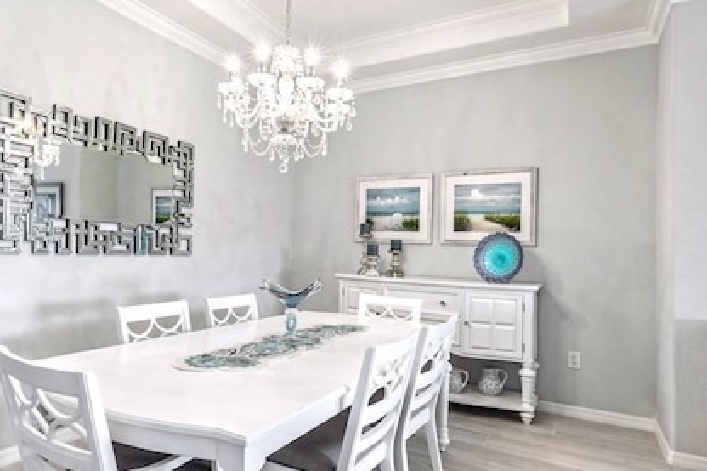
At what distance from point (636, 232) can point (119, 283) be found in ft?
11.4

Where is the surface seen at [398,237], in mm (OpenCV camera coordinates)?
(364, 24, 4381)

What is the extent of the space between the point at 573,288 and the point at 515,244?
0.53m

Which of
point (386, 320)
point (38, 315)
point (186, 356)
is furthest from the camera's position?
point (386, 320)

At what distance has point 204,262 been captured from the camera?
3730 millimetres

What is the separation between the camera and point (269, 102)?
8.45ft

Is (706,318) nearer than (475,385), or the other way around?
(706,318)

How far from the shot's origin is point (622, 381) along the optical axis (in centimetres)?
365

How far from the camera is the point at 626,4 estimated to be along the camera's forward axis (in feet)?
11.0

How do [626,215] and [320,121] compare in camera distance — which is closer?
[320,121]

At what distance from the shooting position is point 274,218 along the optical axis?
4572mm

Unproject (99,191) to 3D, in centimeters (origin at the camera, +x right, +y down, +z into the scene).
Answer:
(-154, -27, 287)

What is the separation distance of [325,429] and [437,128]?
3040mm

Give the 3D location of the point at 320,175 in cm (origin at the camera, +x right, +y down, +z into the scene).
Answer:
(-34, -55, 477)

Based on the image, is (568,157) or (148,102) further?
(568,157)

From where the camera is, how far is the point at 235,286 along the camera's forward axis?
4039 millimetres

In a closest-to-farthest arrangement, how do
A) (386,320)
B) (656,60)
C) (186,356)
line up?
(186,356) < (386,320) < (656,60)

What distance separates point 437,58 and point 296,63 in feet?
6.15

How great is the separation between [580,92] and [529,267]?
51.7 inches

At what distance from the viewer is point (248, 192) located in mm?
4268

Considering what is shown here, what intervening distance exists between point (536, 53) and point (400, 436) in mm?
3136

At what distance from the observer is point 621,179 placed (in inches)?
148

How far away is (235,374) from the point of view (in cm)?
170
